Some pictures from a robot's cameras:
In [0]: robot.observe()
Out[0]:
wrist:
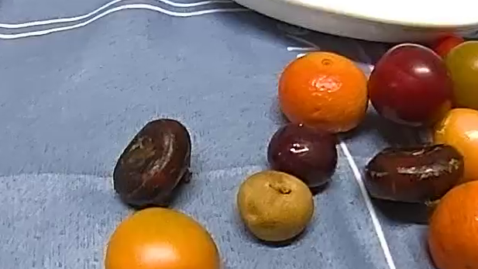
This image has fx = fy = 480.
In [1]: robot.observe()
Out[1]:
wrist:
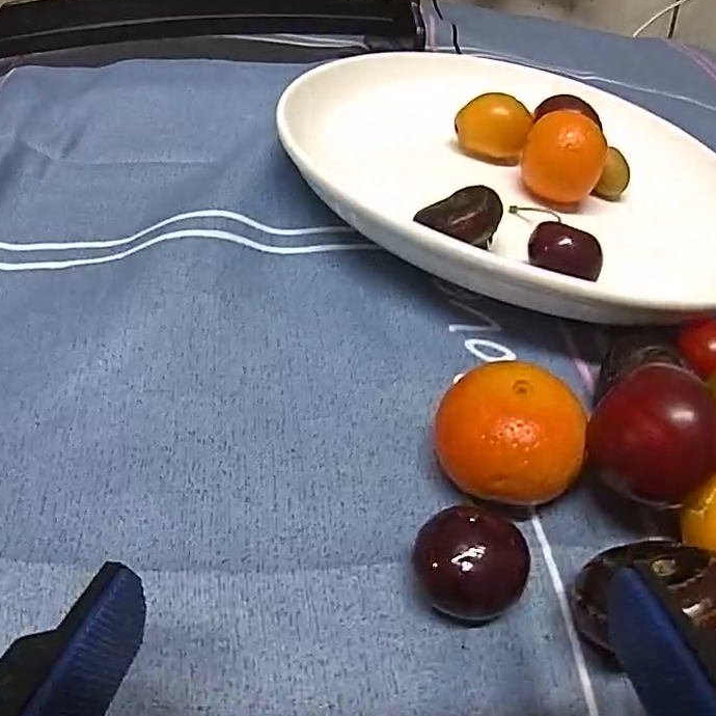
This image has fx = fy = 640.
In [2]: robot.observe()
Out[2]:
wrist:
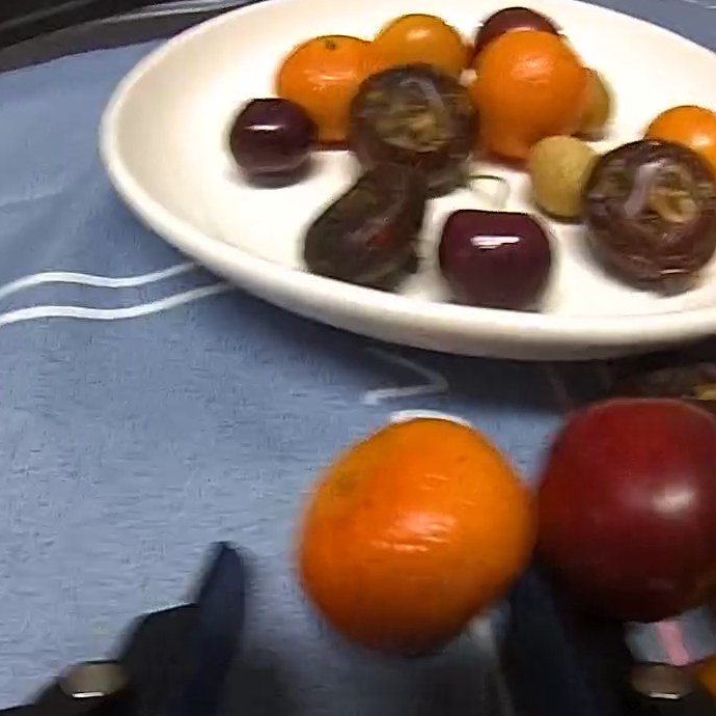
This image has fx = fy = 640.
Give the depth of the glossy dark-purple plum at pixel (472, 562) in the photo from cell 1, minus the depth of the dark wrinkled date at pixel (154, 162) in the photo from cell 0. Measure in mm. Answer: -37
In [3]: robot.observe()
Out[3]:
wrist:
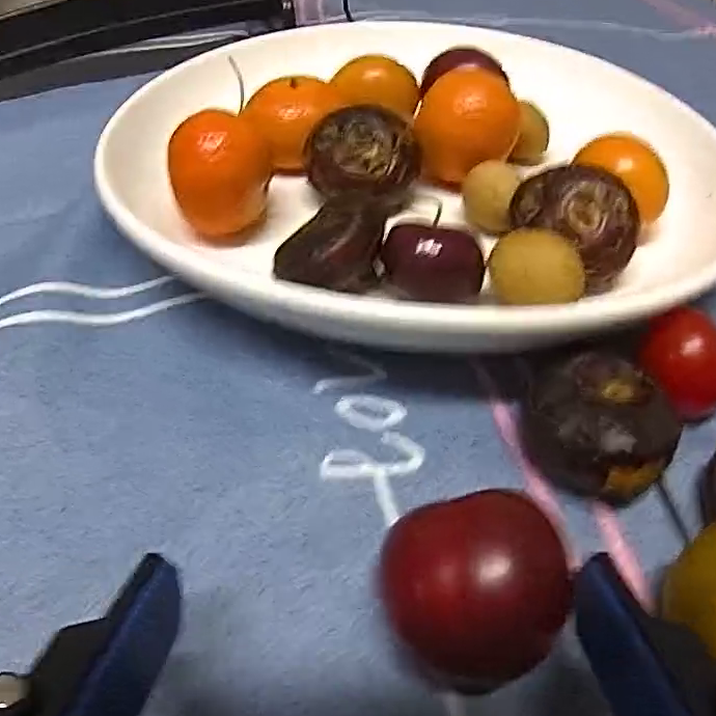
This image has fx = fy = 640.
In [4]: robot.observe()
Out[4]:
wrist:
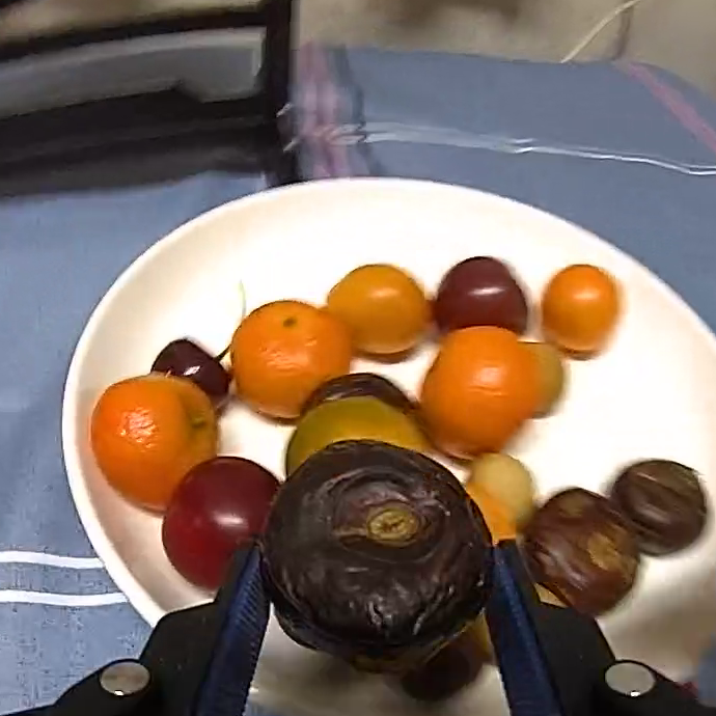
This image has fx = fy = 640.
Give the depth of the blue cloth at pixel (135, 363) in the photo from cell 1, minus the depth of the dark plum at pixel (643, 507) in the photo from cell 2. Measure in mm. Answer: 114
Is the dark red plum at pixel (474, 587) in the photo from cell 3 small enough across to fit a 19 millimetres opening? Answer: No
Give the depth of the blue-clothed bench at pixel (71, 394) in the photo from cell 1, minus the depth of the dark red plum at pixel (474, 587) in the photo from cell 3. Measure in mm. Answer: 78
